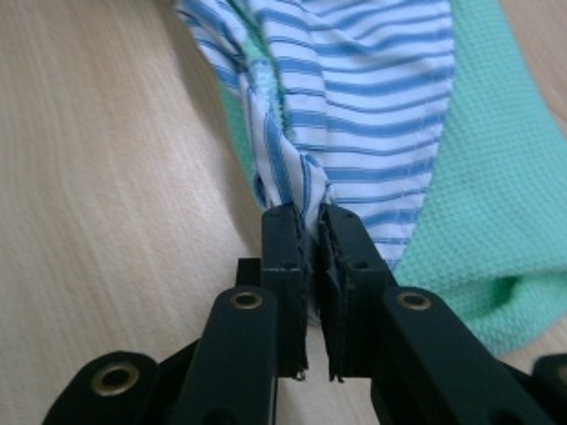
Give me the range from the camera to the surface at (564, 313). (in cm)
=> The surface at (564, 313) sits about 14.2 centimeters away.
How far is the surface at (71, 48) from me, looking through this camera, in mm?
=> Estimated at 130 millimeters.
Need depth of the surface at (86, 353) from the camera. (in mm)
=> Looks like 99 millimeters.
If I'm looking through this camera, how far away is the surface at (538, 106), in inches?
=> Somewhere near 6.8 inches.
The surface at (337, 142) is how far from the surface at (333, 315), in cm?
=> approx 5.9 centimeters
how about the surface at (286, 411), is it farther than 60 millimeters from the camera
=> Yes.
